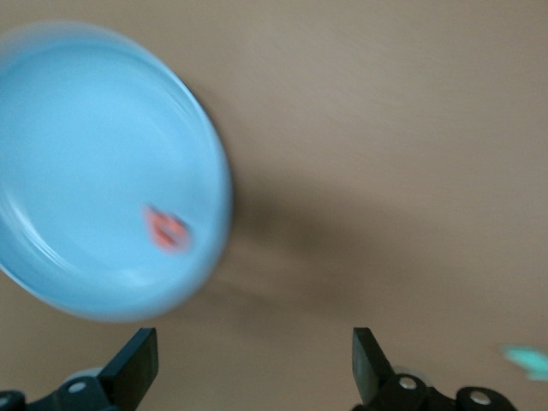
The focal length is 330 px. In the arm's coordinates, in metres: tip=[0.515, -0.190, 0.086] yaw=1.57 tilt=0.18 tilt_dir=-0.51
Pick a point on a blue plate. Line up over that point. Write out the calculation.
Blue plate: at (86, 128)
Spot straight below the gripper: (274, 259)
Gap right in the picture ≈ -0.134 m
Gap up in the picture ≈ 0.101 m
Picture right, in the arm's axes = (cos(yaw), sin(yaw)) = (cos(1.57), sin(1.57)) = (0.001, 1.000)
Picture up, in the arm's axes = (-sin(yaw), cos(yaw)) = (-1.000, 0.001)
Move = gap right · picture right + gap up · picture up = -0.134 · (0.001, 1.000) + 0.101 · (-1.000, 0.001) = (-0.101, -0.134) m
New position = tip + move = (0.515, -0.190) + (-0.101, -0.134) = (0.414, -0.324) m
Length of the move = √((-0.101)² + (-0.134)²) = 0.168 m
Already lined up (within 0.02 m)? 0.168 ≥ 0.02, so no
